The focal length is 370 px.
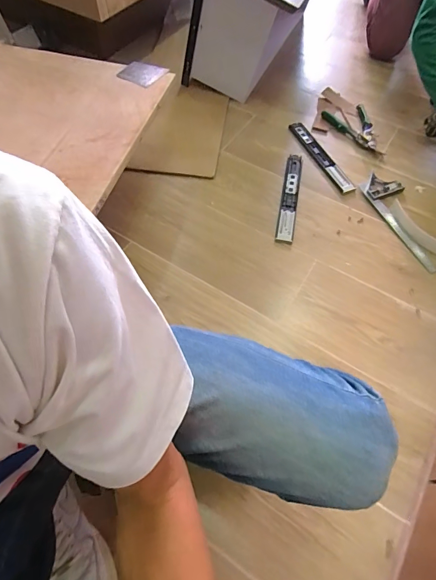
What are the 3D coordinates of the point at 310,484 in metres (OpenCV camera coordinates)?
(0.076, 0.160, 0.305)

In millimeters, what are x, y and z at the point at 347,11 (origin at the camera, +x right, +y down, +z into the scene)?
(576, -1246, 1622)

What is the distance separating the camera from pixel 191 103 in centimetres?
117.6

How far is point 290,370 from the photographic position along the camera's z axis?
360 millimetres

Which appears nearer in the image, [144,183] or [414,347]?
[414,347]

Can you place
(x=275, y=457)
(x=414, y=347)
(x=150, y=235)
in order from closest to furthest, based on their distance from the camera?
(x=275, y=457) < (x=414, y=347) < (x=150, y=235)

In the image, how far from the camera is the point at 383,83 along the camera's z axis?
4.324ft

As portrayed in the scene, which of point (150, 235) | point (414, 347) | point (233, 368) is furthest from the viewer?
point (150, 235)

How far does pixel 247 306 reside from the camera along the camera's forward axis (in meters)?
0.812

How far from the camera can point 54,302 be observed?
15.1 cm

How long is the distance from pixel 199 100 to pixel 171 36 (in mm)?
459

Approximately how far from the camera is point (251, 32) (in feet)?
3.363

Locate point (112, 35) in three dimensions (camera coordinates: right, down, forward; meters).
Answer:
(-0.399, -0.963, 1.360)

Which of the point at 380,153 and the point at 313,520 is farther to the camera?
the point at 380,153

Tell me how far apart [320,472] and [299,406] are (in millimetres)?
53

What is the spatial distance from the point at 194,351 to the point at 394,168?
939 millimetres

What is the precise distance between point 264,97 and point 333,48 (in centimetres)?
50.8

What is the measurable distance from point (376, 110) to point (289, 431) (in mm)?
1212

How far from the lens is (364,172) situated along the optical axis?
3.373 ft

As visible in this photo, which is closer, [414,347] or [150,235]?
[414,347]

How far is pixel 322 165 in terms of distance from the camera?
3.403 feet

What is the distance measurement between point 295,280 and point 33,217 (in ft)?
2.455

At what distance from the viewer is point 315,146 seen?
3.539 feet
